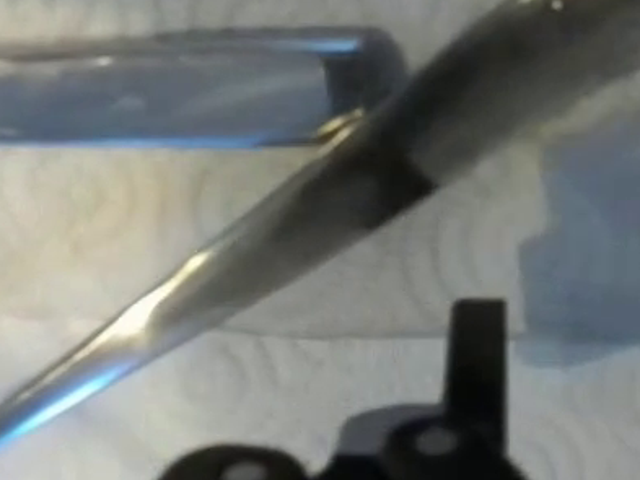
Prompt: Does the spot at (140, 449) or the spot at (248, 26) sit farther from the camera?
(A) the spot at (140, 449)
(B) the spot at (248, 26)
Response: A

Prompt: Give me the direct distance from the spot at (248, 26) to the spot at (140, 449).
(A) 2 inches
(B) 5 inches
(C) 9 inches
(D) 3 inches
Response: D

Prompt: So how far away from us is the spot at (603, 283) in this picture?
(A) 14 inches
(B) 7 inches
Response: B

